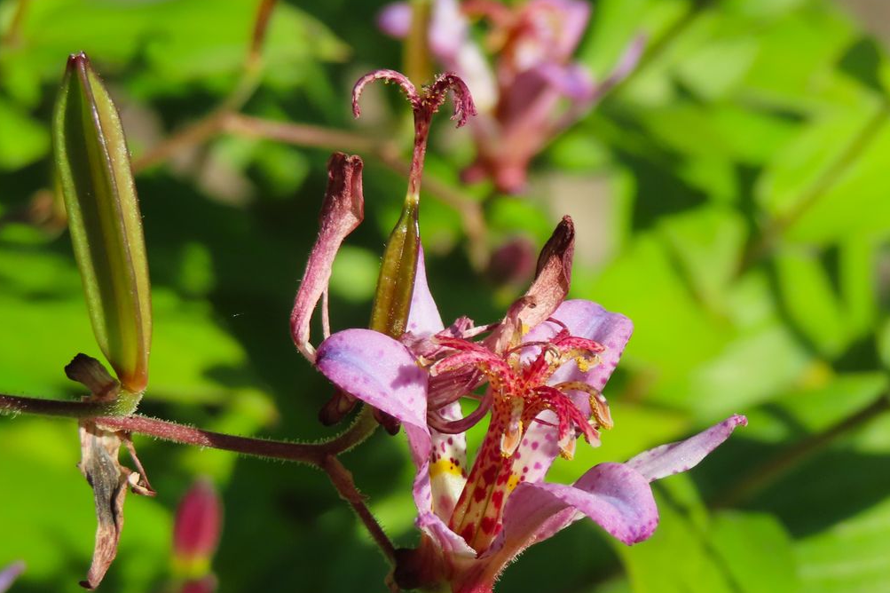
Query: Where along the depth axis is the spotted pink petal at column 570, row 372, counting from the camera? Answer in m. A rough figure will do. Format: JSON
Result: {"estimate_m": 0.16}
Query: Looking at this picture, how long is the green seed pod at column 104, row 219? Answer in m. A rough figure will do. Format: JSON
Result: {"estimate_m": 0.03}
